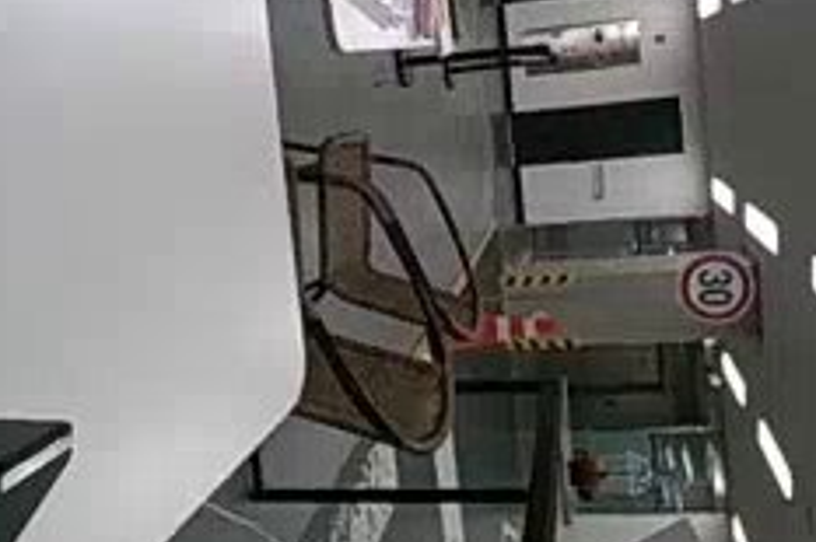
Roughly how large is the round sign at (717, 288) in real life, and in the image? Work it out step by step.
True size ≈ 46.7 cm
Opposite edges: (681, 288), (758, 288)
Size in the image = 758 − 681 = 77 px
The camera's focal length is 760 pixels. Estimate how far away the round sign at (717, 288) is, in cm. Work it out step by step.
Depth = focal length × true size / size in the image = 760 × 46.7 / 77 = 460.9 cm
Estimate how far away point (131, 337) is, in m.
0.425
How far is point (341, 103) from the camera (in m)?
3.676
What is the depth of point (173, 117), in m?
0.489
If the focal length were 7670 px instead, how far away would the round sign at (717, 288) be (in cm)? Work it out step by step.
Depth = focal length × true size / size in the image = 7670 × 46.7 / 77 = 4651.8 cm
